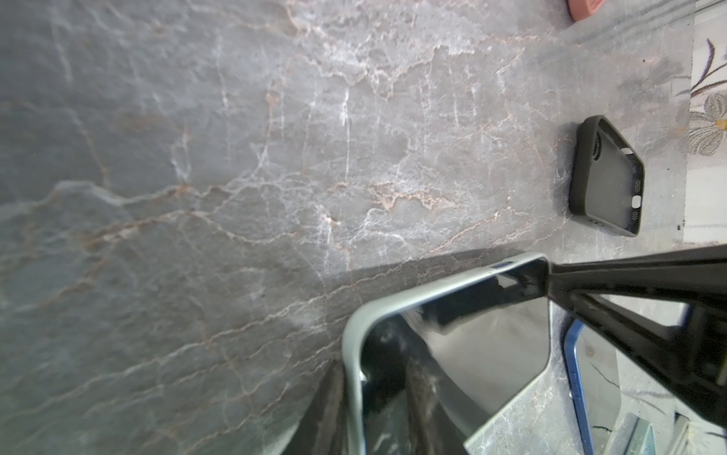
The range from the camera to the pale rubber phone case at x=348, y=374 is 89 millimeters.
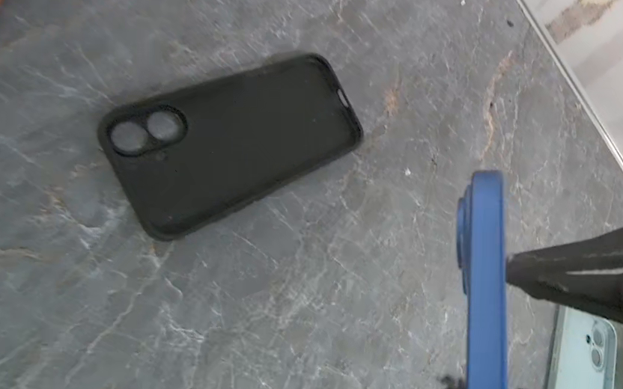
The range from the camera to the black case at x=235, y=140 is 347 millimeters.
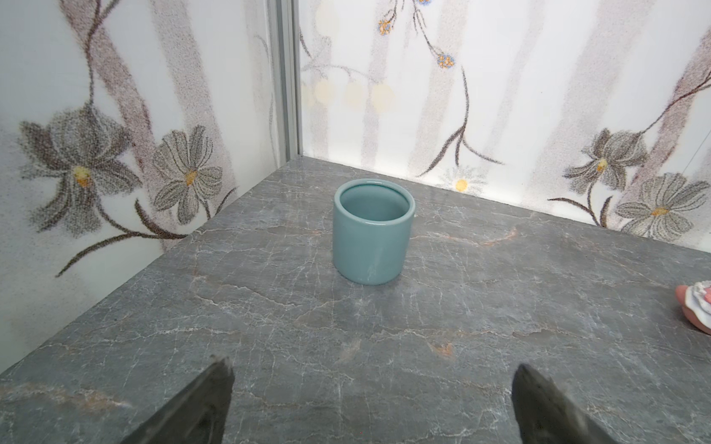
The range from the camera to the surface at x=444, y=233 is 354 millimeters.
